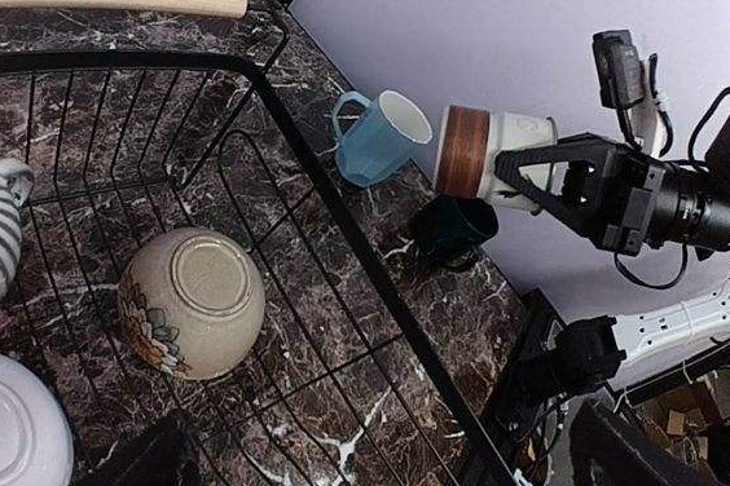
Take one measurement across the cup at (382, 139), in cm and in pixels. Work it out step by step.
True size ≈ 10.4 cm
Endpoints: (381, 95), (384, 179)
Size in pixels = √((384 − 381)² + (179 − 95)²) = 84 px
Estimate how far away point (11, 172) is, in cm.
21.4
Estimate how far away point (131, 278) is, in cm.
26.4
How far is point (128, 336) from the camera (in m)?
0.27
